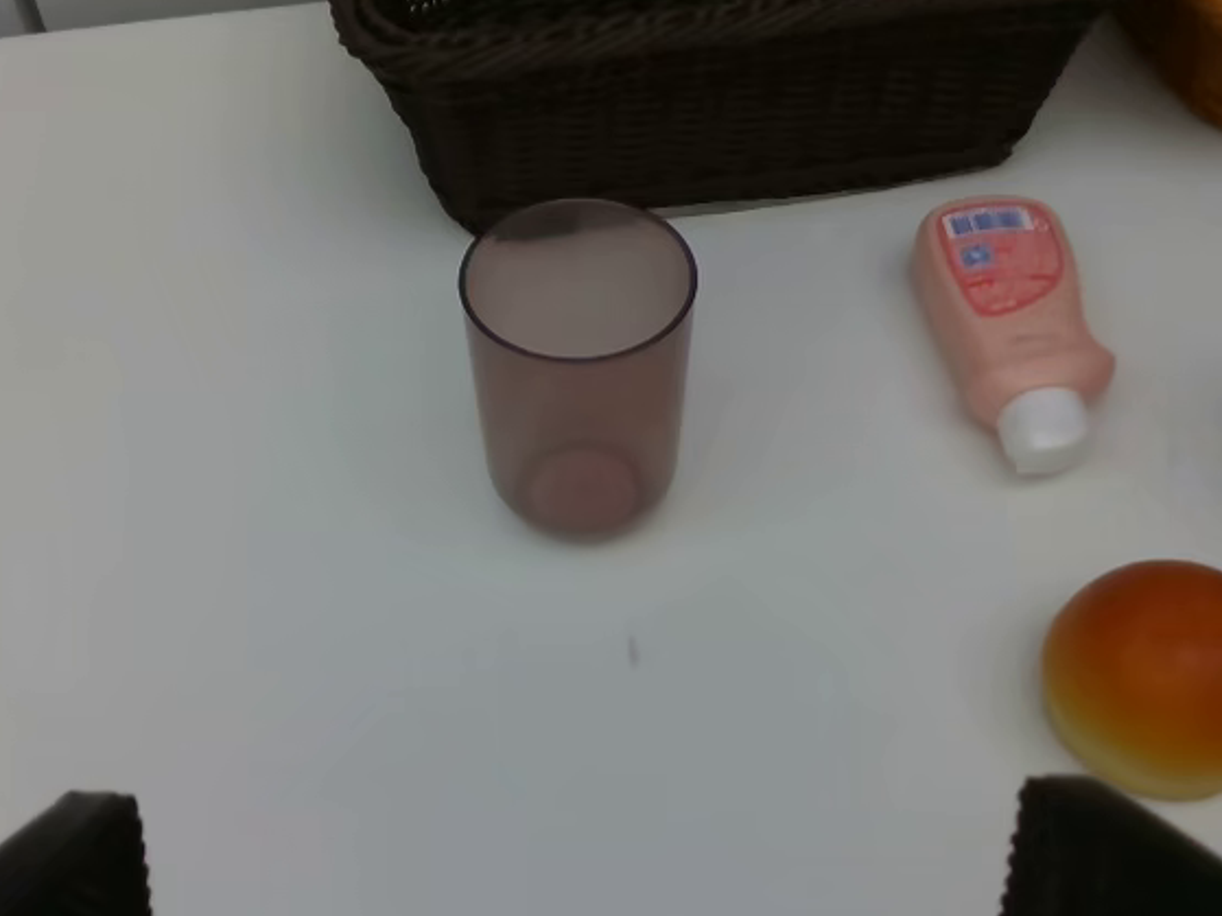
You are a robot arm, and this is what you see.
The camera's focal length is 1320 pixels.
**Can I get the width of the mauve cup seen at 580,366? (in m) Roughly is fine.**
0.06

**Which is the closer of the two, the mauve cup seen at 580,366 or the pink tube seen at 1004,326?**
mauve cup

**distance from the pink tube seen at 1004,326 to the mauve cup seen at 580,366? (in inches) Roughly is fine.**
7

